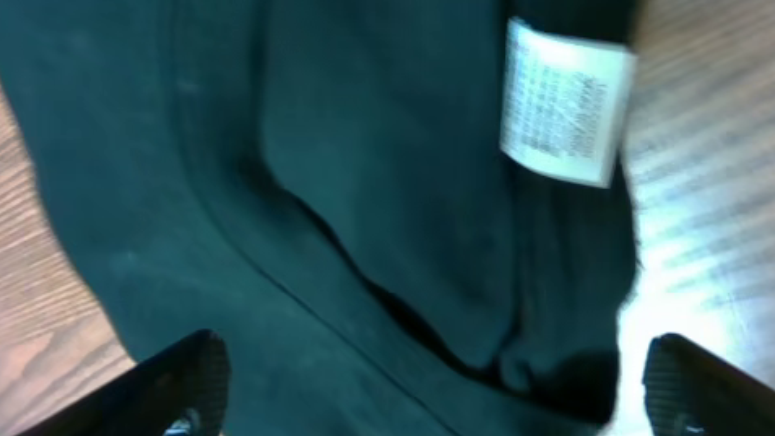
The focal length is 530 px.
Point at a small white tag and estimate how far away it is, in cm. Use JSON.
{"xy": [567, 74], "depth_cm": 14.4}
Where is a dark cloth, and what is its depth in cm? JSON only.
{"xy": [242, 23], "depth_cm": 17.1}
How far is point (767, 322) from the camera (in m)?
0.167
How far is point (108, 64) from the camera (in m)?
0.193
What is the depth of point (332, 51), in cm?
16.4
